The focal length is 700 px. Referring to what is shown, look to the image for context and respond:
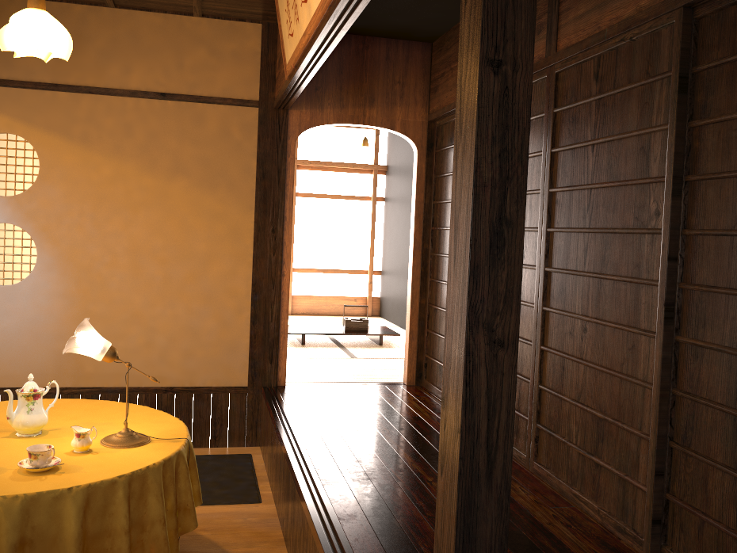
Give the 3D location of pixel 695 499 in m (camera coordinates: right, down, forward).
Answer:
(1.13, 0.77, 2.47)

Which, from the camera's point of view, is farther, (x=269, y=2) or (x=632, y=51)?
(x=269, y=2)

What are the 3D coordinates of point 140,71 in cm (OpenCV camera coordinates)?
(-156, -140, 476)

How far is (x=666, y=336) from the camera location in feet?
8.40

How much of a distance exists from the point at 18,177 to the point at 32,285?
3.03 meters

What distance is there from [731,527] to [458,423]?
1526mm

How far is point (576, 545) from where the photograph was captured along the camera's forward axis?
2707 millimetres

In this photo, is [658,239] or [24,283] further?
[24,283]

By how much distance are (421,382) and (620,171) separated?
113 inches

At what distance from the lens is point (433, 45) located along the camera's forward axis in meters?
5.18

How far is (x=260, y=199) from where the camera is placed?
16.4 ft

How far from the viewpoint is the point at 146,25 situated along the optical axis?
187 inches

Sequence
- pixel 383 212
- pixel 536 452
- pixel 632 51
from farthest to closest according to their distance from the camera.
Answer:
pixel 383 212
pixel 536 452
pixel 632 51

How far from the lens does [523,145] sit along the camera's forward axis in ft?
4.16

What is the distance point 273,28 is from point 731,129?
3.45 m

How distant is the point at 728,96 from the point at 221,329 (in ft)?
11.9

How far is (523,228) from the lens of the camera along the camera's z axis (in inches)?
50.4

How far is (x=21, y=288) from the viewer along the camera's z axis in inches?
184

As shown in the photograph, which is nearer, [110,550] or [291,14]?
[110,550]

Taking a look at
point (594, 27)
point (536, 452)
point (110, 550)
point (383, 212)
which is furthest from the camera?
point (383, 212)

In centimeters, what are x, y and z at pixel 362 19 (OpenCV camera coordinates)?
(-4, -174, 470)

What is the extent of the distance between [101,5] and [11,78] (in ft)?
2.52

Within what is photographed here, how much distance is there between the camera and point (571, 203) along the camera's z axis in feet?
10.6
